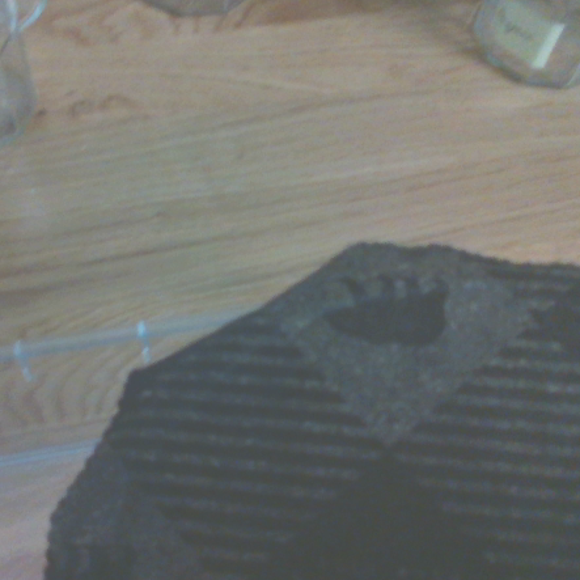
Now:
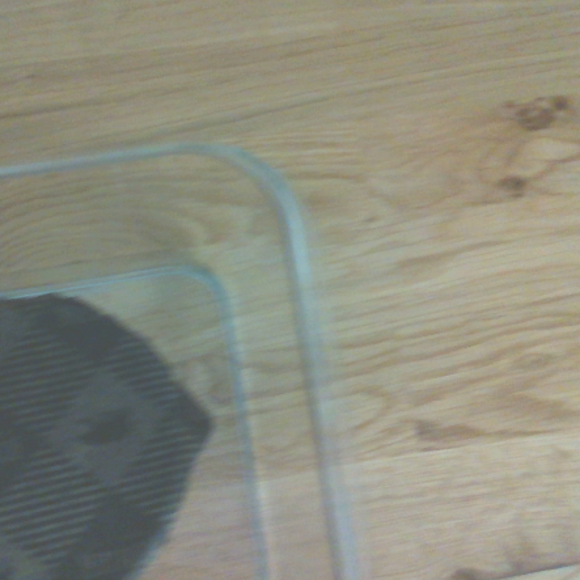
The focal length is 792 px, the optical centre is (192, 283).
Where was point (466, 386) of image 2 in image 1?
out of view
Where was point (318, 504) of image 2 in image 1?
out of view
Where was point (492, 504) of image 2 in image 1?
out of view
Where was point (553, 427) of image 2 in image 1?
out of view
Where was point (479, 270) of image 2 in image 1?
out of view
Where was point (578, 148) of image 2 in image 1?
out of view
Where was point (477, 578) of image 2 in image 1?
out of view
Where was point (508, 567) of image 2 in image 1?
out of view
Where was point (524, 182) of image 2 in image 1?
out of view
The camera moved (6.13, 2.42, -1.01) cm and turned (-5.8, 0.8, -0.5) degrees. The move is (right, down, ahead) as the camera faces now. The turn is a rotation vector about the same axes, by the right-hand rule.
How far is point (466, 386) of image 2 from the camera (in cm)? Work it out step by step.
In image 1: out of view, so can't triangulate
Depth by eye ≈ 32.7 cm
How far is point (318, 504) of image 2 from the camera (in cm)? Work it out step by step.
In image 1: out of view, so can't triangulate
Depth by eye ≈ 31.0 cm
